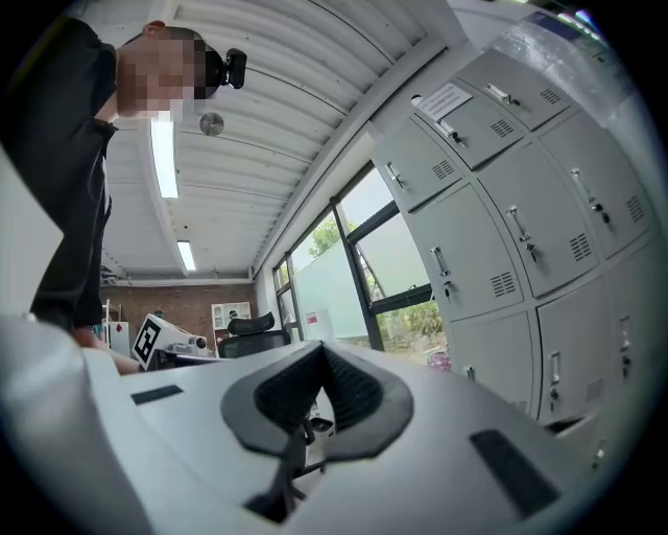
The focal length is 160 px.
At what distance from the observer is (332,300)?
7.469 ft

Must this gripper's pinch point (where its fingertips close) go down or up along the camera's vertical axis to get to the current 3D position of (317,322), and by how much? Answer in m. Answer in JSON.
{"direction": "down", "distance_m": 0.487}

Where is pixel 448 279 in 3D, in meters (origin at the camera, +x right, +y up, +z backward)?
(0.424, -0.049, -0.483)

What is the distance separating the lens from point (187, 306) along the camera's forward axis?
10.680 feet

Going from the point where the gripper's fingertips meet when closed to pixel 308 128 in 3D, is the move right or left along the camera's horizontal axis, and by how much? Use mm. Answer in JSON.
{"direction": "left", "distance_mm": 217}

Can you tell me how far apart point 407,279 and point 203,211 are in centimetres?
295.4

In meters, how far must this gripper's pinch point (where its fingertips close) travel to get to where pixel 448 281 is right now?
0.57

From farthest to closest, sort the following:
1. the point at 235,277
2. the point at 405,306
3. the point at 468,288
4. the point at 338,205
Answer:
the point at 235,277 → the point at 338,205 → the point at 405,306 → the point at 468,288

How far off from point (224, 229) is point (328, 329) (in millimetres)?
2557

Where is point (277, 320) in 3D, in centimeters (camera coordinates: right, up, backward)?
(-126.9, -133.8, -366.9)

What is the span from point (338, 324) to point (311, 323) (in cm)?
78.0

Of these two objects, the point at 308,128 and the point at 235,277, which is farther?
the point at 235,277

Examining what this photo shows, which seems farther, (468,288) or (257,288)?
(257,288)

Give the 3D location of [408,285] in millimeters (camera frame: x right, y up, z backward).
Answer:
(770, -193, -1424)

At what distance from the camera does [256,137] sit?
4.406 feet

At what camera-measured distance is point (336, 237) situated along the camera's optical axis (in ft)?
7.34

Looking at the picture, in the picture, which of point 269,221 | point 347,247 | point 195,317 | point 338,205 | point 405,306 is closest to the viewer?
point 405,306

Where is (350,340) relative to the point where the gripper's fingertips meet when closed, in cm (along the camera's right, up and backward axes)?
(29.1, -93.6, -187.2)

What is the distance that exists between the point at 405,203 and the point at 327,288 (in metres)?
1.91

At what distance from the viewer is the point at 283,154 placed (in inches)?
64.53

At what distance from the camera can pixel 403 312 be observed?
4.729 ft

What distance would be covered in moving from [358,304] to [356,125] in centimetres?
200.3

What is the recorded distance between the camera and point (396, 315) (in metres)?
1.50

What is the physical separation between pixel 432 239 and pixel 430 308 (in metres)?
1.00

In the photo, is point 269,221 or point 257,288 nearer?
point 269,221

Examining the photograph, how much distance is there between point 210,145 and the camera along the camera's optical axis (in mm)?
1210

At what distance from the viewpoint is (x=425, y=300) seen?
1207 millimetres
